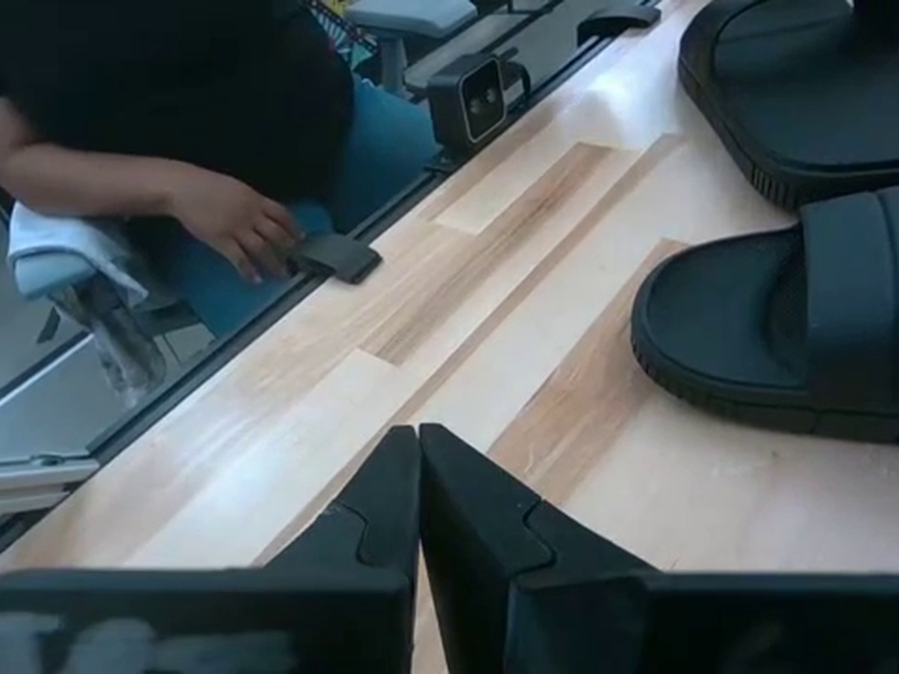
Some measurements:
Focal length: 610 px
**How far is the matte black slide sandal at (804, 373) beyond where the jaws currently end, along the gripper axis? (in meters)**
0.090 meters

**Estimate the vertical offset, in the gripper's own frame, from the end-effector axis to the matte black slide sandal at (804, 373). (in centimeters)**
2.5 centimeters down

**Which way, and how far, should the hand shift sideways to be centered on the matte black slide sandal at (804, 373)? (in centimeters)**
13.7 centimeters to the right

